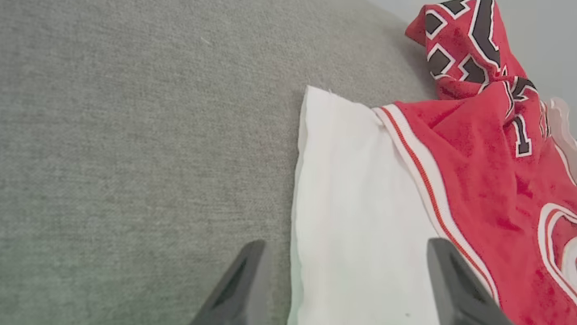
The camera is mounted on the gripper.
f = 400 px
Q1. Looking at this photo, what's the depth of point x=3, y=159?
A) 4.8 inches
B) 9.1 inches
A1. A) 4.8 inches

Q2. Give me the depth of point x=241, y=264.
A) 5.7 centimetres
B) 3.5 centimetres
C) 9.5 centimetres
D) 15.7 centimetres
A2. C) 9.5 centimetres

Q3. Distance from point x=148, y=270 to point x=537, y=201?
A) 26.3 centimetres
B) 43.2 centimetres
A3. A) 26.3 centimetres

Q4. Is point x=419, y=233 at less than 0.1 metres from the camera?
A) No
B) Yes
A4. A) No

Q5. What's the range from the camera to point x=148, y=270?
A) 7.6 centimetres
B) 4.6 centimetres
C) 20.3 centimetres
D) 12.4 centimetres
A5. D) 12.4 centimetres

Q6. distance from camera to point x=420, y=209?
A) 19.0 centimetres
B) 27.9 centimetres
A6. A) 19.0 centimetres

